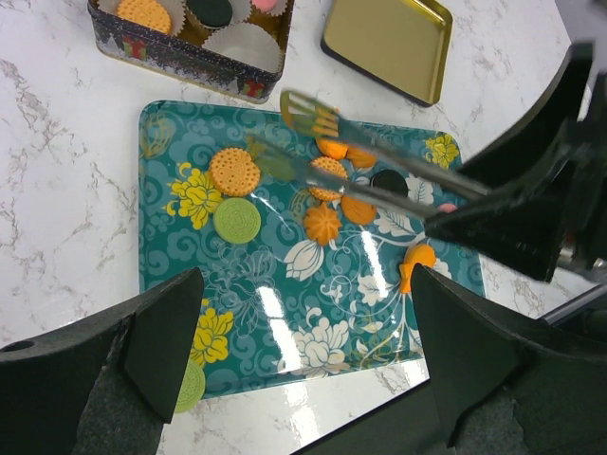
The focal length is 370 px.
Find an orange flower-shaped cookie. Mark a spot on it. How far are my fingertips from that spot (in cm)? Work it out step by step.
Where the fingertips would meet: at (304, 275), depth ≈ 14.9 cm
Orange flower-shaped cookie: at (321, 222), depth ≈ 38.0 cm
Forward = object depth − fingertip depth = 38.0 − 14.9 = 23.1 cm
Right of the fingertips ≈ 1.4 cm
Down from the fingertips ≈ -2.5 cm
Straight-line distance = √(forward² + right² + down²) = √(23.1² + 1.4² + (-2.5)²) = 23.3 cm
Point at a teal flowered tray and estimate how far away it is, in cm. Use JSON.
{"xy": [294, 310], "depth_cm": 36.0}
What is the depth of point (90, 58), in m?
0.339
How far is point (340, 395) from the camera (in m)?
0.365
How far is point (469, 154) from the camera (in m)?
0.507
